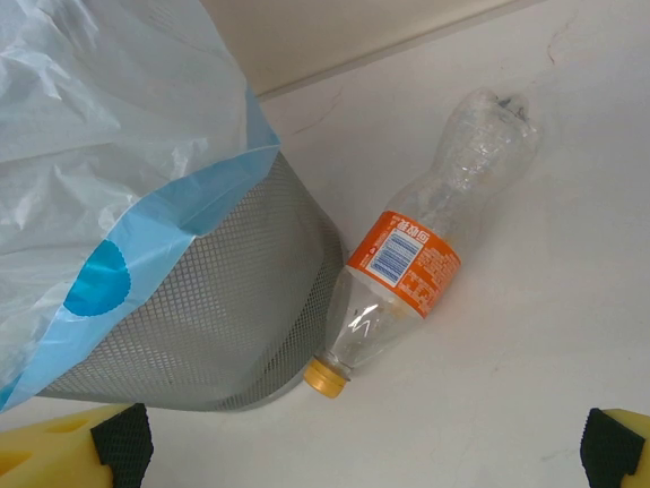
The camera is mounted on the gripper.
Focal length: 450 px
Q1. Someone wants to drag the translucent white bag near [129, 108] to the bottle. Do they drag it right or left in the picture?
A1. right

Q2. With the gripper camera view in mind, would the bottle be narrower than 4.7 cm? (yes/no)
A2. No.

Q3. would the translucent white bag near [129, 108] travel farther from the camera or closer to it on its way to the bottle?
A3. farther

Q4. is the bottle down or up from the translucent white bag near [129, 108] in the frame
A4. down

